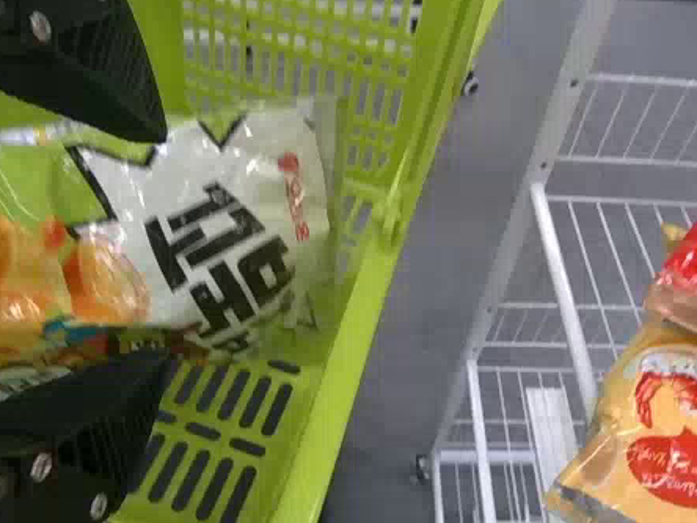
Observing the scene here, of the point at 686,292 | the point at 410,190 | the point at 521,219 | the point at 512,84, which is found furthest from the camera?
the point at 512,84

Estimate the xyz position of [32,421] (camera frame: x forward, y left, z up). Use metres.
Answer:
(0.129, 0.063, -0.032)

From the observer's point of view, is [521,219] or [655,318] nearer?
[655,318]

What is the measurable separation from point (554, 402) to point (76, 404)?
599 millimetres

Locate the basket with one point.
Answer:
[330, 453]

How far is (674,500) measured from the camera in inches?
11.11

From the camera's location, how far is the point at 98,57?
0.132 m

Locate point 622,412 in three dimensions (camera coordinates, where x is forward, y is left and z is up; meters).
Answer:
(0.307, -0.139, -0.077)

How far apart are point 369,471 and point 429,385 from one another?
0.189 meters

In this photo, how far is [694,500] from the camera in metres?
0.279

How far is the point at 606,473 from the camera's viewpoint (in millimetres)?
298

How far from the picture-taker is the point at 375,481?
3.259 feet

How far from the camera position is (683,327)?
33.2 cm

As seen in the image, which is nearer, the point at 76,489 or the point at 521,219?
the point at 76,489

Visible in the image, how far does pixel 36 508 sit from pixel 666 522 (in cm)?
27.2

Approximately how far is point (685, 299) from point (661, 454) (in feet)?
0.283

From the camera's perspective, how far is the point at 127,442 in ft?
0.483

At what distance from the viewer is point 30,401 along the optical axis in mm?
137
